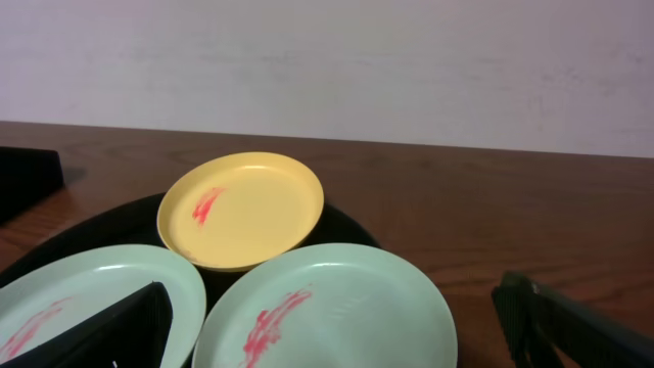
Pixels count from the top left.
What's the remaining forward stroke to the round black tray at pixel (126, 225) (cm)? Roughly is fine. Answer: About 25 centimetres
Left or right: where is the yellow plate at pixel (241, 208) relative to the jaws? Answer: Left
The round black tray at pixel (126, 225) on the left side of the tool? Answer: Yep
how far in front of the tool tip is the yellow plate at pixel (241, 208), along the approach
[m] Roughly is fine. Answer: About 0.27 metres
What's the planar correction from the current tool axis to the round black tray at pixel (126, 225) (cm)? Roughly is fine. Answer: Left: 23 centimetres, down: 13 centimetres
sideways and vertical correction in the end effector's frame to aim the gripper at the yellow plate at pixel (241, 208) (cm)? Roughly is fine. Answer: Left: 10 centimetres, down: 12 centimetres
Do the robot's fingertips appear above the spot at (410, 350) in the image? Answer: Yep
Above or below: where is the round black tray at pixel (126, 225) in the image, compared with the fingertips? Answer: Above
